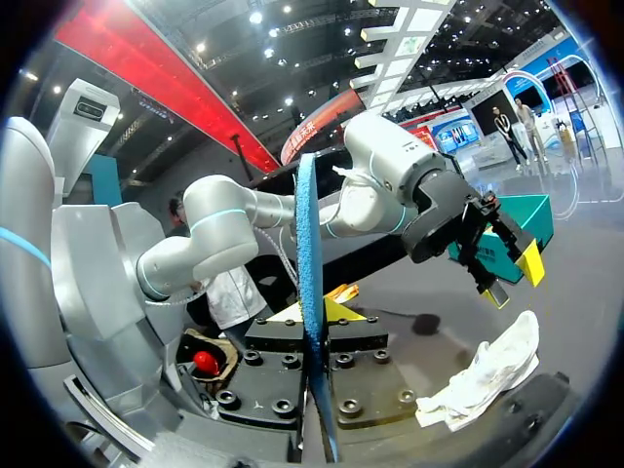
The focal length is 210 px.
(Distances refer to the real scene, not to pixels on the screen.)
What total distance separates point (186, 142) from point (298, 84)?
13.761 feet

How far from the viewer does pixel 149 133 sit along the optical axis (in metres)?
4.252

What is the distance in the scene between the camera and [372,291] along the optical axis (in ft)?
2.667

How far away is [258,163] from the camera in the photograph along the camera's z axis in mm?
6969

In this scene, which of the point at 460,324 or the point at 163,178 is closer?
the point at 460,324

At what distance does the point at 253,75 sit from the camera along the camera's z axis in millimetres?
4649

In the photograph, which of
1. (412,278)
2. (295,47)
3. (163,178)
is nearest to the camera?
(412,278)

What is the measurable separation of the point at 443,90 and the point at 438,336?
377.05 inches

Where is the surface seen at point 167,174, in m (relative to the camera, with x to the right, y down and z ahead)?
(-5.369, -1.868, 6.002)

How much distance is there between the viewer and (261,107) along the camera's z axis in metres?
6.031

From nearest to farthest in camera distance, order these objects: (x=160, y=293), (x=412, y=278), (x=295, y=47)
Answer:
(x=160, y=293) < (x=412, y=278) < (x=295, y=47)

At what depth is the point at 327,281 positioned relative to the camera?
267.4 cm

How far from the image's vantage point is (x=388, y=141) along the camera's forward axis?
10.73 inches

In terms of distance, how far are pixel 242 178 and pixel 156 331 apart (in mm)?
6918

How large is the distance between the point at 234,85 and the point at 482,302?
668.0 centimetres

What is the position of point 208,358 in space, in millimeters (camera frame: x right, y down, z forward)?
(-914, 1148, 1338)

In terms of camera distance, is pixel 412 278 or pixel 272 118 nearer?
pixel 412 278

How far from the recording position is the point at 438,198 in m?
0.202

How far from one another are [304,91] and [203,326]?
283.90 inches

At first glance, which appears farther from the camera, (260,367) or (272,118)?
(272,118)

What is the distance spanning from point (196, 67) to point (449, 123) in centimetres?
880.5

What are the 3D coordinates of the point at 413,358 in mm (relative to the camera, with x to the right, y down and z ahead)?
(231, 308, 365)

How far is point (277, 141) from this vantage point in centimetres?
719.8
